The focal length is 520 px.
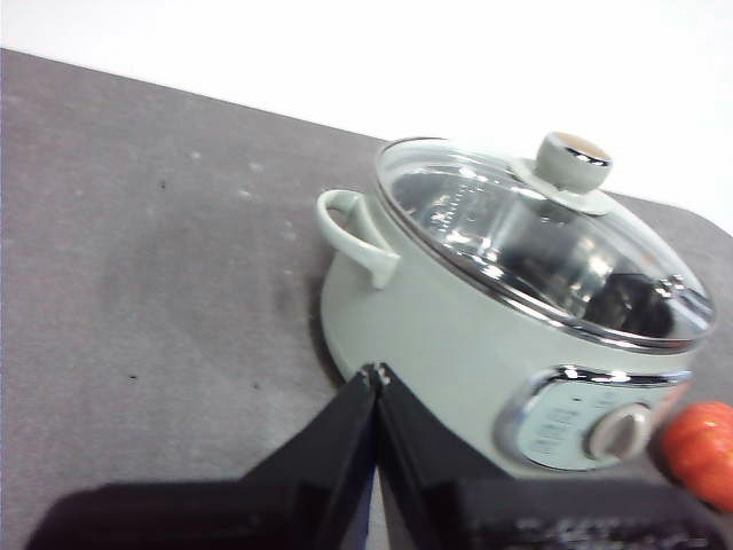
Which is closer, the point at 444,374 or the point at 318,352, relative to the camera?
the point at 444,374

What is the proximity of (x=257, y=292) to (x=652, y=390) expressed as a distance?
0.28 meters

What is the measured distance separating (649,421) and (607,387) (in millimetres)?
42

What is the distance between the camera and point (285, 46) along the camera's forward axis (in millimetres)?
716

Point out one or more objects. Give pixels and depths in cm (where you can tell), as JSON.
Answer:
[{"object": "pot", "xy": [457, 332], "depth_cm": 27.7}, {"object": "pumpkin", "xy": [701, 449], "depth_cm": 38.2}, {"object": "lid", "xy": [538, 245]}]

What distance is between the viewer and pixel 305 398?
1.137 feet

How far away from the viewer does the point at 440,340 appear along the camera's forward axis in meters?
0.28

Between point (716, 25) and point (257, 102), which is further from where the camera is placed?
point (716, 25)

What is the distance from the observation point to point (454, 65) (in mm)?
787

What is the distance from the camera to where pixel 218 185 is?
54.0 cm

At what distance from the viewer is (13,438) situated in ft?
0.86

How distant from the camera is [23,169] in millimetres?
448

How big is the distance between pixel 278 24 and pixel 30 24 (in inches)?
11.64

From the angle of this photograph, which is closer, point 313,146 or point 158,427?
point 158,427

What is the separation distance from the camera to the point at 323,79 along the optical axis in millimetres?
760

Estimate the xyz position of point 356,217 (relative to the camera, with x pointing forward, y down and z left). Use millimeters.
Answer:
(329, -37, 11)

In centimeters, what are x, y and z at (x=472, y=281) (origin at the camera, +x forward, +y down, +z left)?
(26.6, 0.3, -5.0)
